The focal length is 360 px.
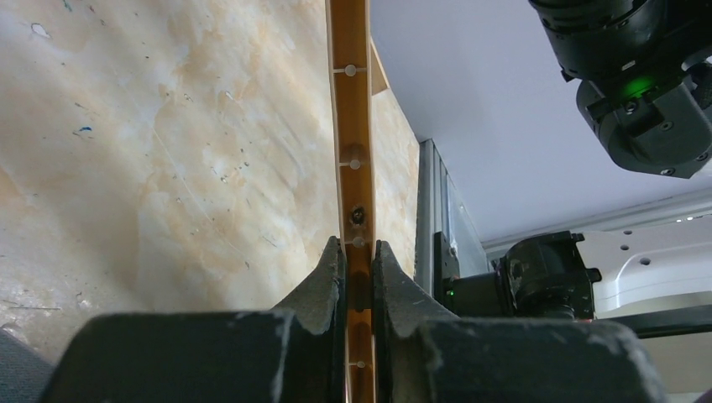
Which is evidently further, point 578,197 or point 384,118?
point 578,197

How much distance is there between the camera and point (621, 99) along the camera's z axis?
0.694 feet

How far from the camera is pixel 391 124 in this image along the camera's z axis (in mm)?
454

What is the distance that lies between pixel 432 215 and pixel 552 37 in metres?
0.32

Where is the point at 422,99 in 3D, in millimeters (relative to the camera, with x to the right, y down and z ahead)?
(100, -168, 598)

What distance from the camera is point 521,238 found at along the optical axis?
760 mm

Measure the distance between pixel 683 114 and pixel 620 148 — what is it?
0.04 metres

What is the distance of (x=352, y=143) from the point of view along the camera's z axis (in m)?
0.10

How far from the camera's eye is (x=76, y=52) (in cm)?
12.9

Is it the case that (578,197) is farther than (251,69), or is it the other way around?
(578,197)

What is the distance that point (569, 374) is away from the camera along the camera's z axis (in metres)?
0.03

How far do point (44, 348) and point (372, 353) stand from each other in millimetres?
98

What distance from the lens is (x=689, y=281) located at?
31.8 centimetres

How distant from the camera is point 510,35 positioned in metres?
0.52

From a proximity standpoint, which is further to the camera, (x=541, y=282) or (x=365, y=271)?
(x=541, y=282)

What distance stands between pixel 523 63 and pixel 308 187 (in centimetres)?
45.7

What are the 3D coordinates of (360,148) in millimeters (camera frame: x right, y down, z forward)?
(0, -16, 106)
